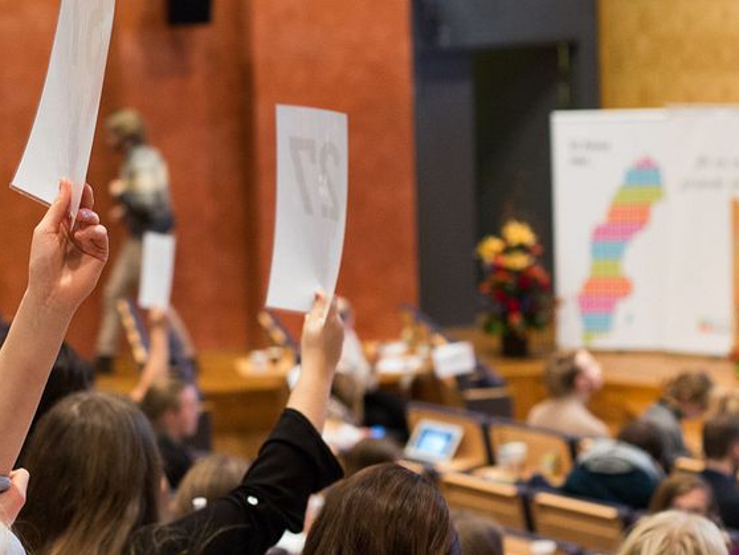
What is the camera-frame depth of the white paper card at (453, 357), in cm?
1348.0
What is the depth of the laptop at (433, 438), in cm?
1181.8
